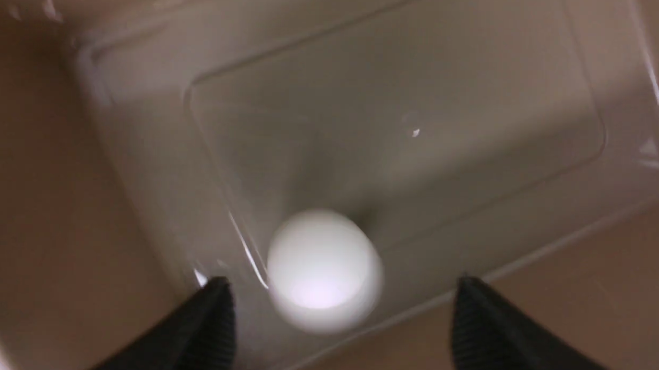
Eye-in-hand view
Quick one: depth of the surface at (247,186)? ~20.1 centimeters
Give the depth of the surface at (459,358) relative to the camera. ~11.2 centimeters
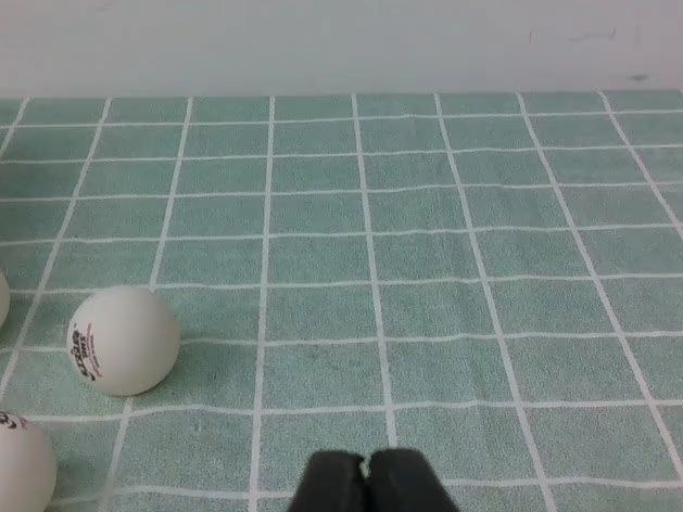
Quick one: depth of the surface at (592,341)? ~39.3 centimeters
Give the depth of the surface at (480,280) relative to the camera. ~42.9 centimeters
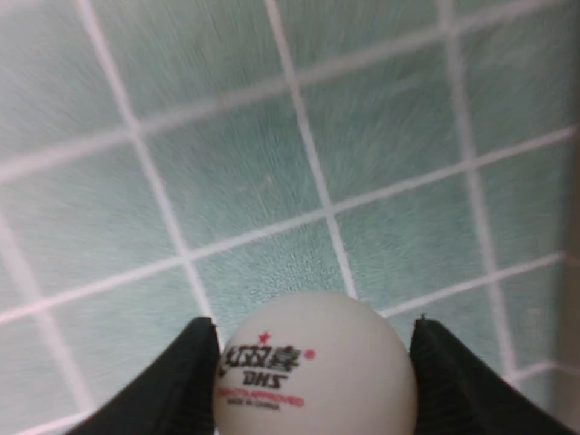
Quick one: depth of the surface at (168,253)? ~17.4 centimeters
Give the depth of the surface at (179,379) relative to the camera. ~8.9 centimeters
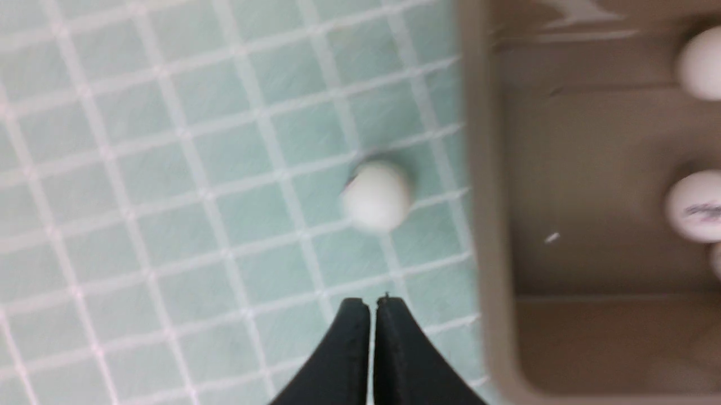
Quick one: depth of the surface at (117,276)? ~29.9 centimeters
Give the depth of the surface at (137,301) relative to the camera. ~30.1 centimeters
